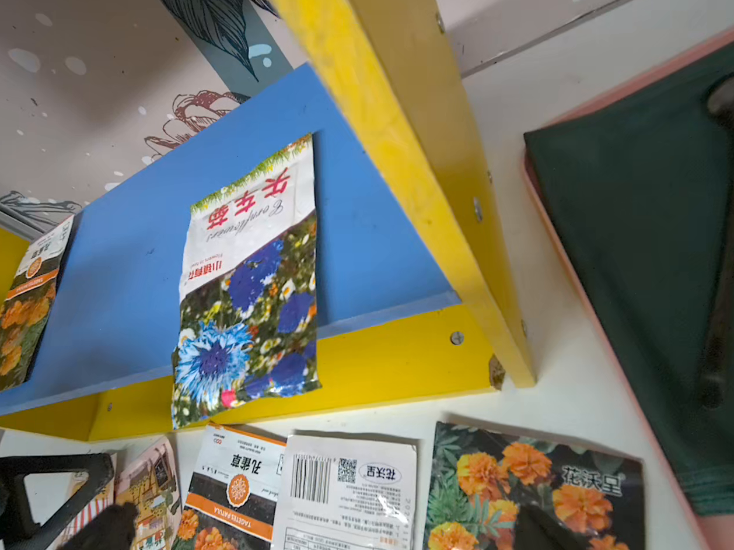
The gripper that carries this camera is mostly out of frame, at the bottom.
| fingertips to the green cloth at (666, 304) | 25cm |
